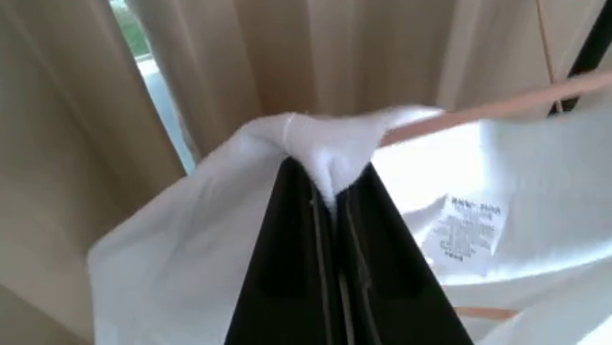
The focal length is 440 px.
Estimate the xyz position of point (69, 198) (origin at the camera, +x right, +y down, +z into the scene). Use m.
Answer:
(-0.376, 0.042, 0.680)

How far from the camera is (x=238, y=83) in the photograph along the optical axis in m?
0.607

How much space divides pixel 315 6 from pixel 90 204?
0.472 m

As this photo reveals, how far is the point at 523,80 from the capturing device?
2.334ft

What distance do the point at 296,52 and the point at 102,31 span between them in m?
0.241

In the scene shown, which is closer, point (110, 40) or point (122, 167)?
point (110, 40)

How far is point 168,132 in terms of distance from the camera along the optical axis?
2.099 feet

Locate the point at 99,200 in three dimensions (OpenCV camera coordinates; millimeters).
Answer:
(-337, 45, 700)

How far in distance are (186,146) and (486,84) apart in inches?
18.95

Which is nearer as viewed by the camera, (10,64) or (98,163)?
(10,64)

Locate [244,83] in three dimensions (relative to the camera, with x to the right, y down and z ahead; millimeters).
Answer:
(-86, -124, 611)

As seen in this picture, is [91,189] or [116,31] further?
[91,189]

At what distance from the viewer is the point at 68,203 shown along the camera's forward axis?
68.4cm

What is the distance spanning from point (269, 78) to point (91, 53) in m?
0.228

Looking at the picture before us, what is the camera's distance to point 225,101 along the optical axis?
2.042ft

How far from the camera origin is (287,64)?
0.605 metres

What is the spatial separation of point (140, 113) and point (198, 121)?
8.2cm

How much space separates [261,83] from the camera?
620 mm

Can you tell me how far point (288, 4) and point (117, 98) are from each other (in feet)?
0.826

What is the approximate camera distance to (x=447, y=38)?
0.625m

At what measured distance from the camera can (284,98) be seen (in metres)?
0.651
